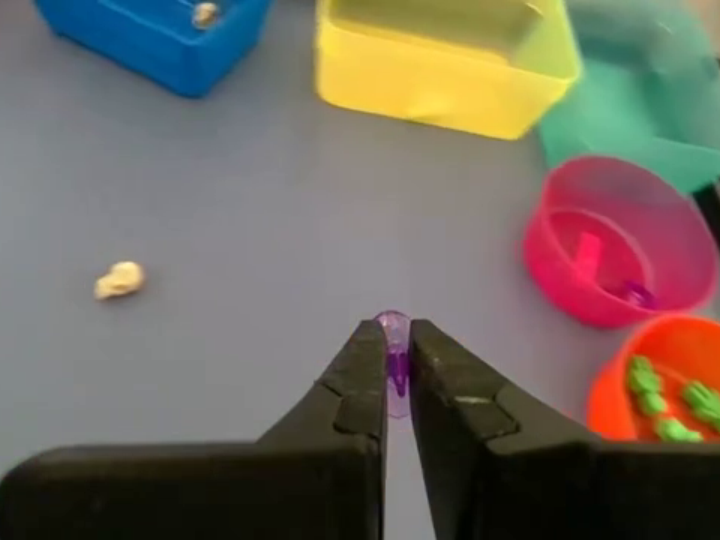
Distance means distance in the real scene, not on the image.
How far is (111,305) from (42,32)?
0.232m

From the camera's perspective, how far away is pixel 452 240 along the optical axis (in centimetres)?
32.5

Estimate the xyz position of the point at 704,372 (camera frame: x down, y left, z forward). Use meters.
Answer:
(0.062, -0.207, 0.297)

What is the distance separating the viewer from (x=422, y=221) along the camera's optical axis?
0.328 m

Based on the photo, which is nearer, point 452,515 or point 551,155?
point 452,515

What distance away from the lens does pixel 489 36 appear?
1.422 ft

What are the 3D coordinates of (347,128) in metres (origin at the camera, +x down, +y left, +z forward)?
(-0.104, 0.010, 0.358)

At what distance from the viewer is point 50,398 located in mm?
225

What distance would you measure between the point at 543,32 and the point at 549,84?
0.311 ft

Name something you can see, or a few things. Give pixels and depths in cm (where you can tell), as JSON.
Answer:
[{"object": "tiny dark purple trinket", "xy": [392, 330]}, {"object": "orange bowl", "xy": [693, 393], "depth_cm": 29.2}, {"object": "pink bowl", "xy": [620, 239], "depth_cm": 35.5}]

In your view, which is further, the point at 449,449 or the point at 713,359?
the point at 713,359

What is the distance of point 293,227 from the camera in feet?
0.997

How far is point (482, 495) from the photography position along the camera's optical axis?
61mm

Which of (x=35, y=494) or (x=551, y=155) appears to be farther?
(x=551, y=155)

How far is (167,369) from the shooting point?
244 mm

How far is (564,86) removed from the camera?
334 mm

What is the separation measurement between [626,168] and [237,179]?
26.3 cm

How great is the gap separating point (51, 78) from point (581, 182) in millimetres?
373
